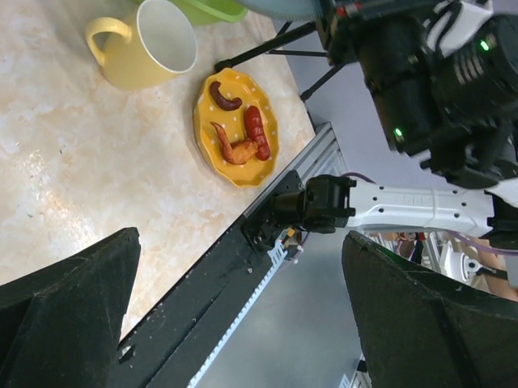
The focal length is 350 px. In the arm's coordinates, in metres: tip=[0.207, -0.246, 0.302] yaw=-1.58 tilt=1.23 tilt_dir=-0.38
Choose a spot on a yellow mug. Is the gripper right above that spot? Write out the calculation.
Yellow mug: at (156, 23)
Where the gripper would land: (28, 254)
Error right in the image ≈ 0.077 m
Error up in the image ≈ 0.258 m
Image right, in the arm's axes = (cos(yaw), sin(yaw)) = (cos(-1.58), sin(-1.58)) = (-0.009, -1.000)
Image up, in the arm's axes = (-sin(yaw), cos(yaw)) = (1.000, -0.009)
Move = error right × image right + error up × image up = 0.077 × (-0.009, -1.000) + 0.258 × (1.000, -0.009) = (0.257, -0.079) m
Target = tip + move = (0.207, -0.246) + (0.257, -0.079) = (0.464, -0.325) m
Distance to move = √(0.257² + (-0.079)²) = 0.269 m
Lined up (within 0.02 m)? 0.269 ≥ 0.02, so no
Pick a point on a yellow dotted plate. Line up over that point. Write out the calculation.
Yellow dotted plate: at (247, 175)
Where the gripper would land: (28, 254)
Error right in the image ≈ 0.312 m
Error up in the image ≈ 0.139 m
Image right, in the arm's axes = (cos(yaw), sin(yaw)) = (cos(-1.58), sin(-1.58)) = (-0.009, -1.000)
Image up, in the arm's axes = (-sin(yaw), cos(yaw)) = (1.000, -0.009)
Move = error right × image right + error up × image up = 0.312 × (-0.009, -1.000) + 0.139 × (1.000, -0.009) = (0.136, -0.313) m
Target = tip + move = (0.207, -0.246) + (0.136, -0.313) = (0.343, -0.559) m
Distance to move = √(0.136² + (-0.313)²) = 0.341 m
Lined up before moving (within 0.02 m)? 0.341 ≥ 0.02, so no
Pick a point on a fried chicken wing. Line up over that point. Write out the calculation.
Fried chicken wing: at (239, 151)
Where the gripper would land: (28, 254)
Error right in the image ≈ 0.274 m
Error up in the image ≈ 0.168 m
Image right, in the arm's axes = (cos(yaw), sin(yaw)) = (cos(-1.58), sin(-1.58)) = (-0.009, -1.000)
Image up, in the arm's axes = (-sin(yaw), cos(yaw)) = (1.000, -0.009)
Move = error right × image right + error up × image up = 0.274 × (-0.009, -1.000) + 0.168 × (1.000, -0.009) = (0.166, -0.276) m
Target = tip + move = (0.207, -0.246) + (0.166, -0.276) = (0.373, -0.522) m
Distance to move = √(0.166² + (-0.276)²) = 0.322 m
Lined up before moving (within 0.02 m)? 0.322 ≥ 0.02, so no
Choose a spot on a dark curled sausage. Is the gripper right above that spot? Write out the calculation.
Dark curled sausage: at (227, 104)
Where the gripper would land: (28, 254)
Error right in the image ≈ 0.249 m
Error up in the image ≈ 0.240 m
Image right, in the arm's axes = (cos(yaw), sin(yaw)) = (cos(-1.58), sin(-1.58)) = (-0.009, -1.000)
Image up, in the arm's axes = (-sin(yaw), cos(yaw)) = (1.000, -0.009)
Move = error right × image right + error up × image up = 0.249 × (-0.009, -1.000) + 0.240 × (1.000, -0.009) = (0.238, -0.251) m
Target = tip + move = (0.207, -0.246) + (0.238, -0.251) = (0.445, -0.497) m
Distance to move = √(0.238² + (-0.251)²) = 0.346 m
Lined up (within 0.02 m)? 0.346 ≥ 0.02, so no
